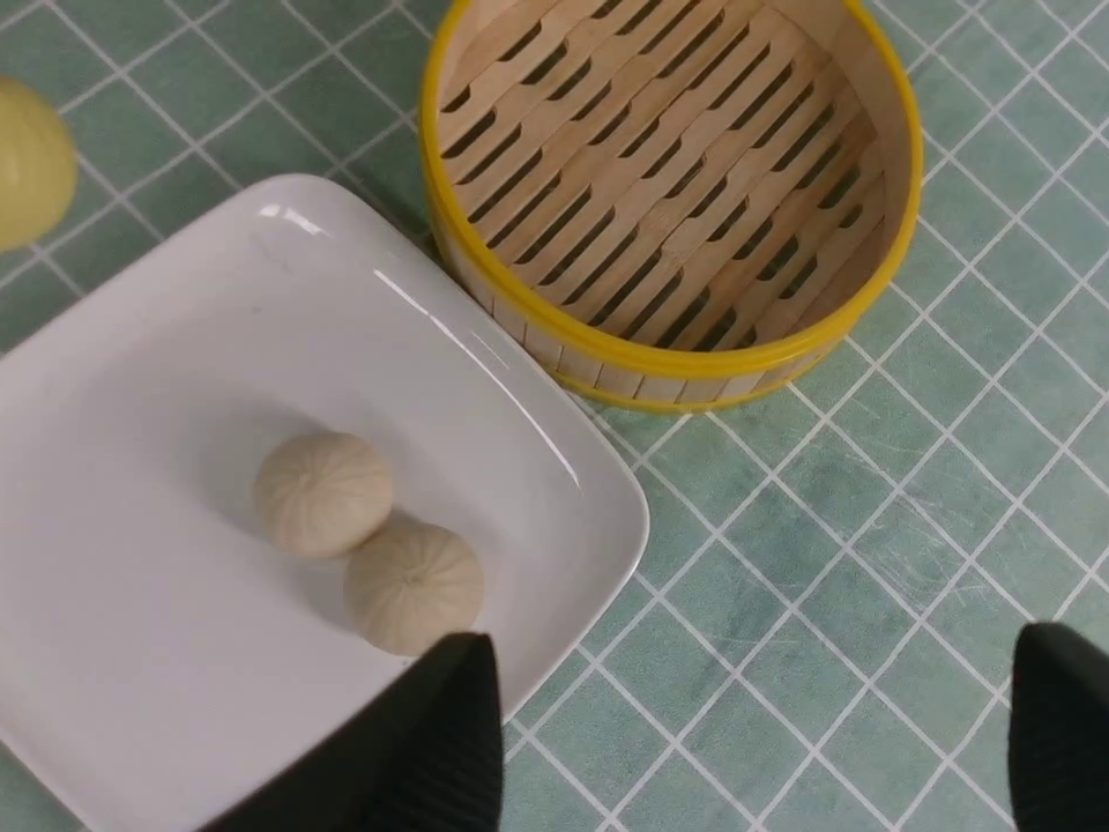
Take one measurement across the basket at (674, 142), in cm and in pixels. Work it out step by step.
Physical size ≈ 21.3 cm
Edge pixels: (430, 205), (917, 205)
Size in pixels = 917 - 430 = 487 px
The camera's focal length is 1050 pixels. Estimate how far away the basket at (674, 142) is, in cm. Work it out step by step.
Distance from the camera = focal length · physical size / size in pixels = 1050 · 21.3 / 487 = 45.9 cm
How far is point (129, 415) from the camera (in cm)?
43.8
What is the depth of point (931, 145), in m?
0.56
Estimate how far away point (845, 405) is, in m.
0.51
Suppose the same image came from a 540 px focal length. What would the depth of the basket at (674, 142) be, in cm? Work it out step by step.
Distance from the camera = focal length · physical size / size in pixels = 540 · 21.3 / 487 = 23.6 cm
